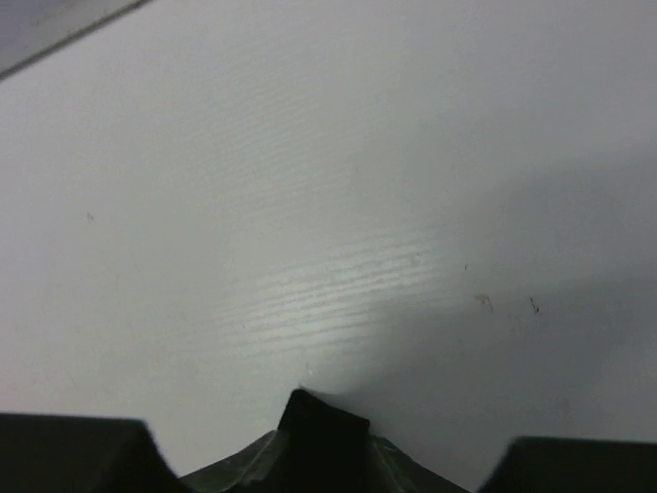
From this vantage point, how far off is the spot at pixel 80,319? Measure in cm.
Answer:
17.8 cm.
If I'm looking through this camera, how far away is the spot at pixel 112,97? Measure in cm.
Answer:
17.0 cm.
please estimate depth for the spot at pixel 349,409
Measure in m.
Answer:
0.144 m.
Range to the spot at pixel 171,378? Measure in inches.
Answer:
6.5 in.
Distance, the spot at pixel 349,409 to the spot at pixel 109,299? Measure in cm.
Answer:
11.2 cm.
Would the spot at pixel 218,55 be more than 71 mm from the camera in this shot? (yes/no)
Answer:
Yes.
